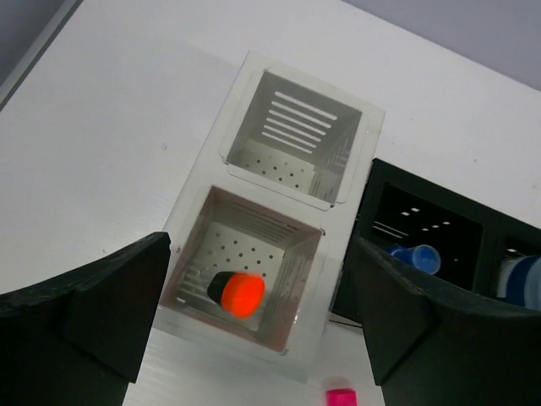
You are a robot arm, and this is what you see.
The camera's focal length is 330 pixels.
Q: Roughly how far is point (x=183, y=21) from point (x=465, y=349) in the actual scene?
A: ~42.2cm
Q: Estimate depth: point (x=128, y=63).
A: ~35.4cm
Q: please estimate depth for point (x=465, y=349)
A: ~6.0cm
Q: how far behind point (x=430, y=319), depth-wise, is point (x=194, y=45)?
A: ~30.0cm
Q: Is point (x=183, y=21) out past 20cm from the camera?
A: yep
